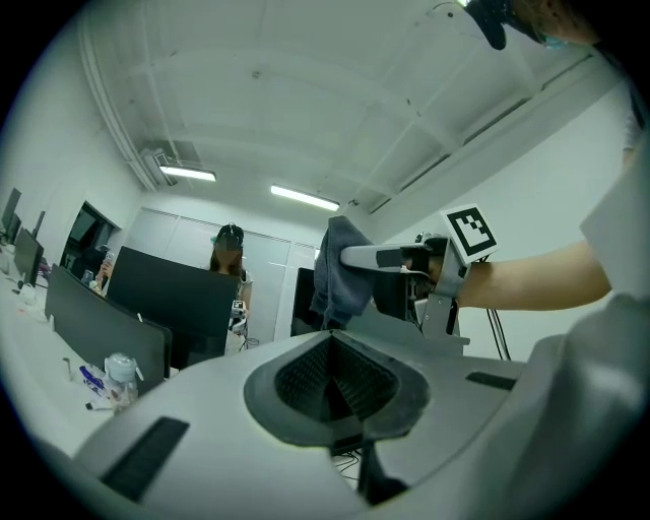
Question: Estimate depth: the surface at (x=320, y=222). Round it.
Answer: 334 centimeters

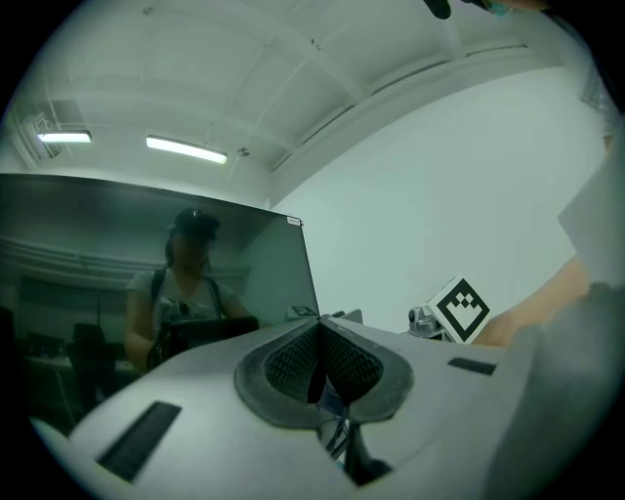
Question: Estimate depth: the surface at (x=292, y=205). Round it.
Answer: 231 centimeters

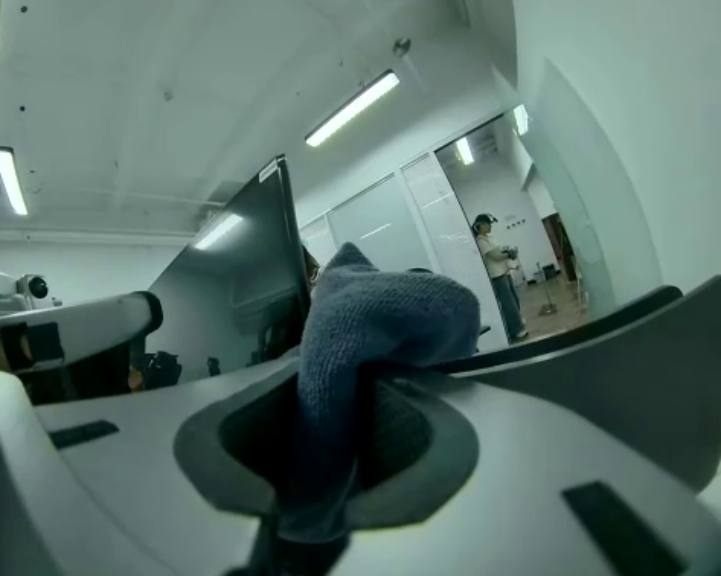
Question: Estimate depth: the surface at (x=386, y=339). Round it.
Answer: 9 centimeters

